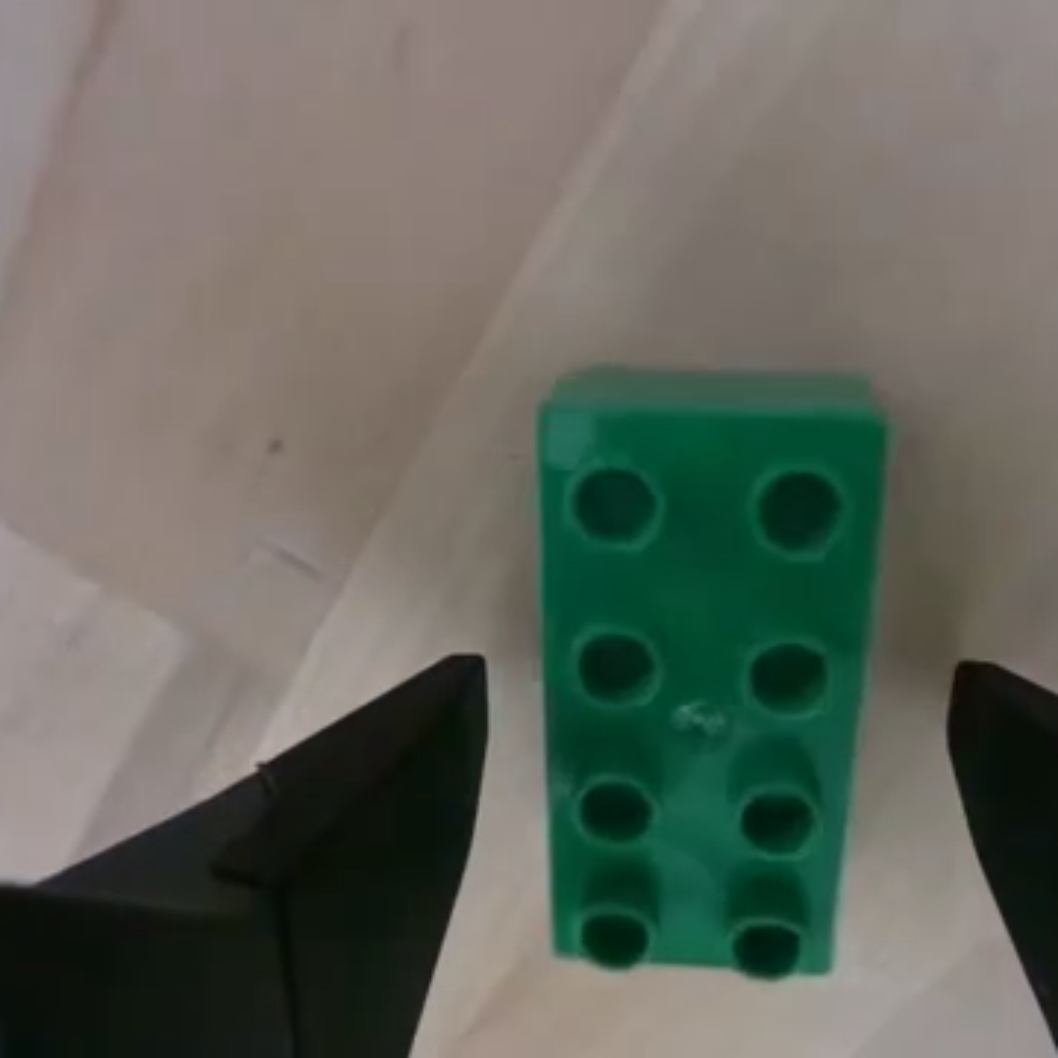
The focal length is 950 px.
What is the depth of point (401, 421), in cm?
11.2
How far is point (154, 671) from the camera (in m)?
0.124
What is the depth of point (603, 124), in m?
0.101
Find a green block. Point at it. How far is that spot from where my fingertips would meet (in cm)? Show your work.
Where the fingertips would meet: pixel (723, 704), depth ≈ 11.0 cm
Green block: pixel (706, 674), depth ≈ 9.8 cm
Ahead = object depth − fingertip depth = 9.8 − 11.0 = -1.2 cm
Right of the fingertips ≈ -0.3 cm
Down from the fingertips ≈ -0.5 cm
Total distance = √(ahead² + right² + down²) = √((-1.2)² + (-0.3)² + (-0.5)²) = 1.3 cm
